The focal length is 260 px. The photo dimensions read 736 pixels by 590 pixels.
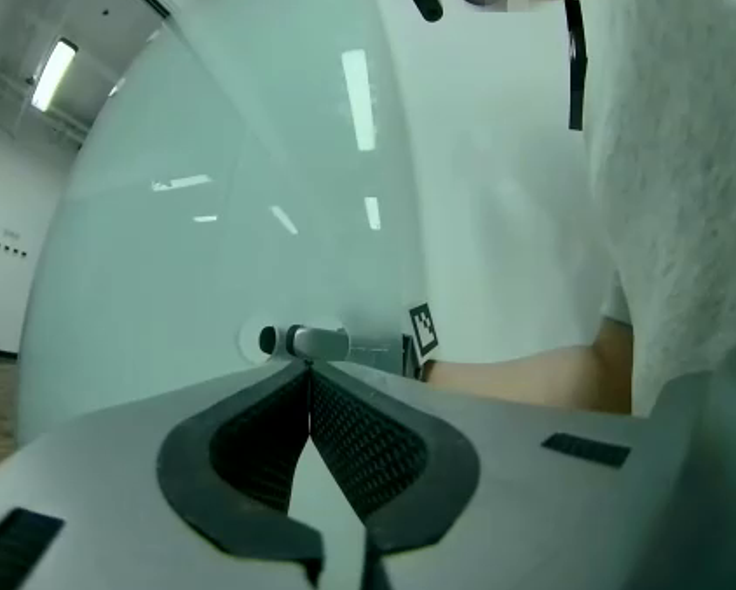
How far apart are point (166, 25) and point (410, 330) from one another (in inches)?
55.17

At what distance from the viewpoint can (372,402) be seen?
8.5cm

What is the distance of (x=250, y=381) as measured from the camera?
9.1 centimetres

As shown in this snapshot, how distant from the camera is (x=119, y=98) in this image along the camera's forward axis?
0.44 m

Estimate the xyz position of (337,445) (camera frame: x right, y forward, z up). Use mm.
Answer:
(-10, 99, -59)

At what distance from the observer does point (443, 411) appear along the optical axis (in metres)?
0.08

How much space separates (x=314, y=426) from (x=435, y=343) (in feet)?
0.80

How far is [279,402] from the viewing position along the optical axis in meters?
0.09

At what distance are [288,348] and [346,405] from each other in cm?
15.1

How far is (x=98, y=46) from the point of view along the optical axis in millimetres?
969

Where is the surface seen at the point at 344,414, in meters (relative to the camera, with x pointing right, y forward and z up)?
(-0.007, 0.094, -0.043)

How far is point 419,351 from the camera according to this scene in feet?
0.98

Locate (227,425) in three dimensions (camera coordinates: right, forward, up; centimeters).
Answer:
(-3.7, 6.6, -3.9)

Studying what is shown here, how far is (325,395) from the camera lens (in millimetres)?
102

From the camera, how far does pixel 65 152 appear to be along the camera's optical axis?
1737mm
